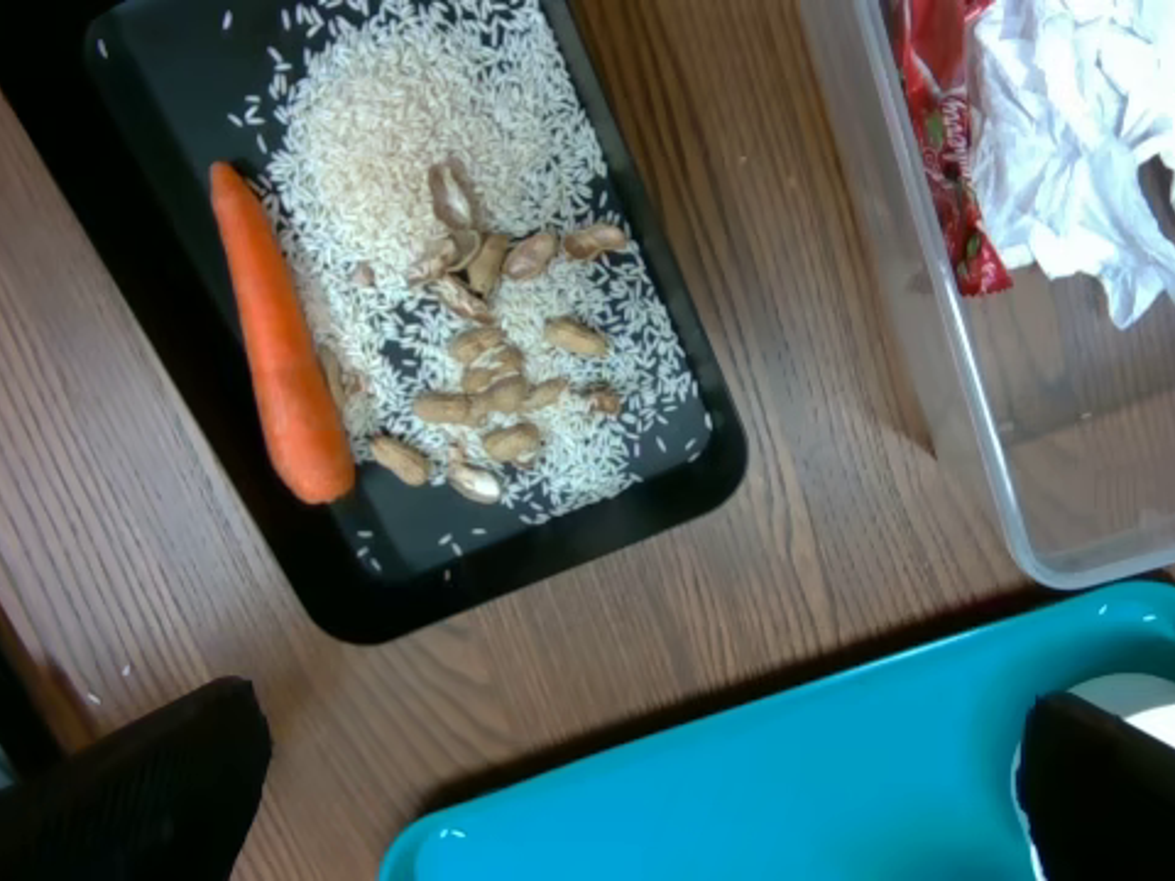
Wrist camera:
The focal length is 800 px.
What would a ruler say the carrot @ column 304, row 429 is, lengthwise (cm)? About 13.5cm
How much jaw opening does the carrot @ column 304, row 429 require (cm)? About 2.3cm
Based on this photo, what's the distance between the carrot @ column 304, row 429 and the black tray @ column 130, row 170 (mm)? About 118mm
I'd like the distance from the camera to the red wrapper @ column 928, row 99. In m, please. About 0.272m
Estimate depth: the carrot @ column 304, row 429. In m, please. About 0.309m
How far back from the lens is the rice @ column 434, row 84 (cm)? About 29.7cm
